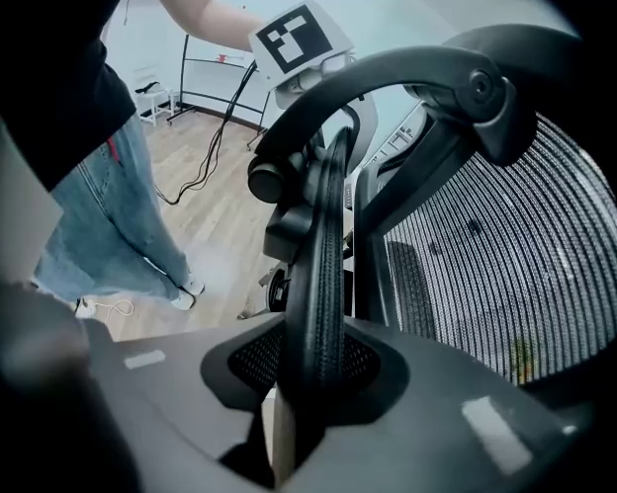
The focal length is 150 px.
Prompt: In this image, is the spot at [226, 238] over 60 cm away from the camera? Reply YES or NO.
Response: YES.

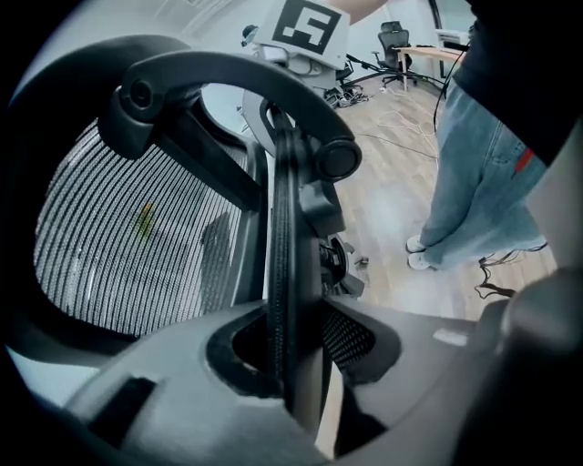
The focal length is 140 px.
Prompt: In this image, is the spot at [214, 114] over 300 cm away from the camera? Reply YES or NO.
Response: NO.

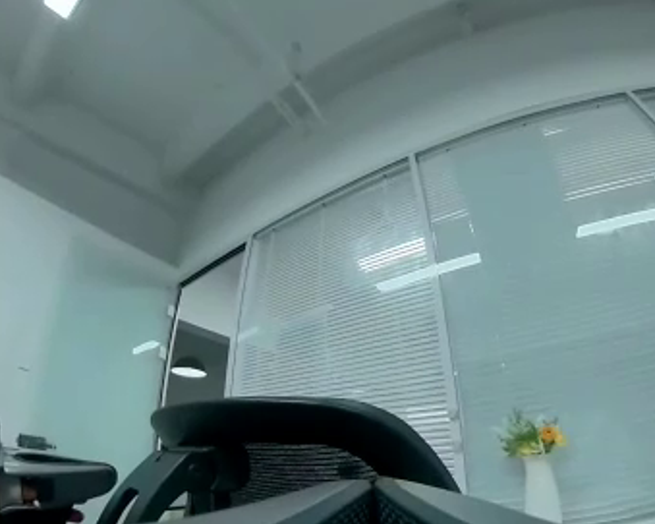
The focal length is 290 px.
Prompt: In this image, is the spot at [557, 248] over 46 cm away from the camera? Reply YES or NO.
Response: YES.

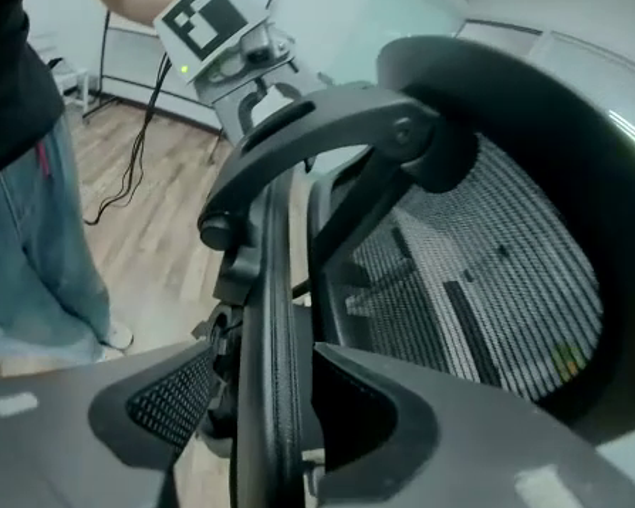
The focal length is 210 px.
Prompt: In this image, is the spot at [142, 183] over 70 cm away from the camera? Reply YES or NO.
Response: YES.

